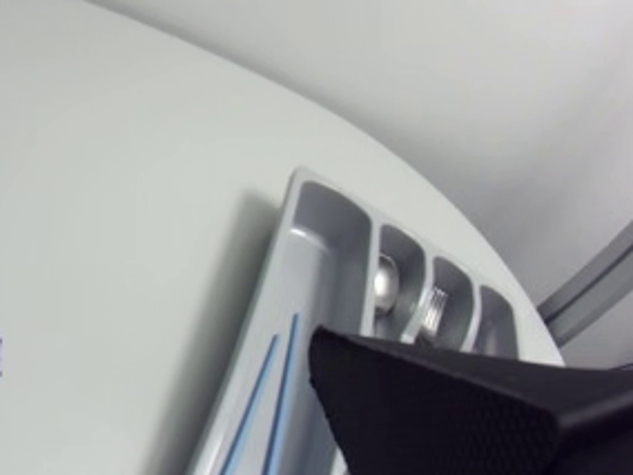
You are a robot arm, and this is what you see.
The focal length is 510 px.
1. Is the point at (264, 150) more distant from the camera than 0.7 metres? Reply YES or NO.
NO
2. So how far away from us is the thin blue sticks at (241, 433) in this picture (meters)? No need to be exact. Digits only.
0.32
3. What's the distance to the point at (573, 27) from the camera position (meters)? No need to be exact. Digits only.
0.63
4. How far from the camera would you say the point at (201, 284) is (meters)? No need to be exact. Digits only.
0.38
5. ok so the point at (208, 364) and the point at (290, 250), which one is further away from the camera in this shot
point at (290, 250)
